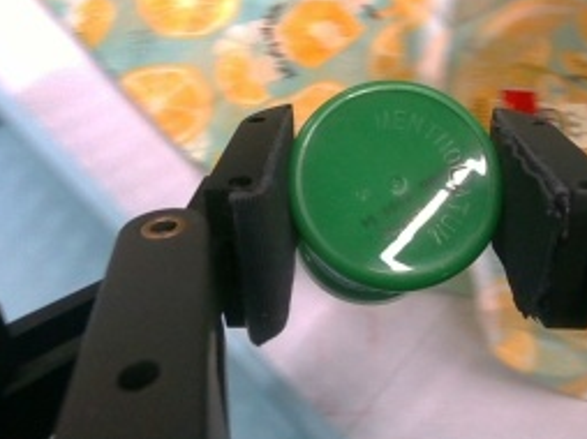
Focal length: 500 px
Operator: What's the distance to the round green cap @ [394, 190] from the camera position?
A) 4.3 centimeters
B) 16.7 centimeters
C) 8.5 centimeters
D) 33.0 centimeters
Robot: C
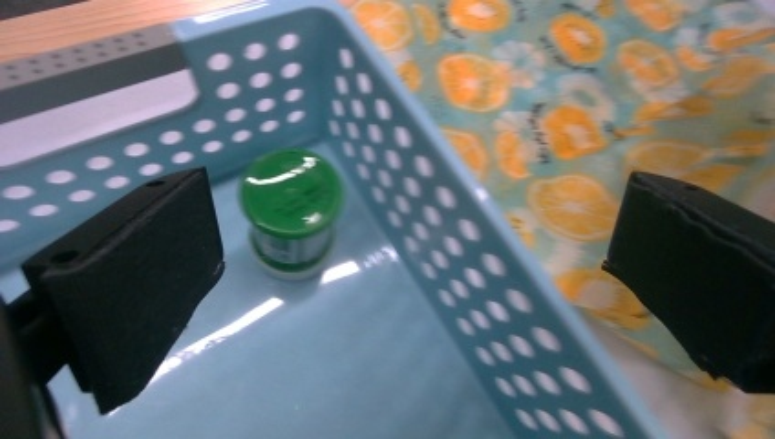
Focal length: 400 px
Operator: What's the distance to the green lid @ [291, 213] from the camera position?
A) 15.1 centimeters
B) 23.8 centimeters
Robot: A
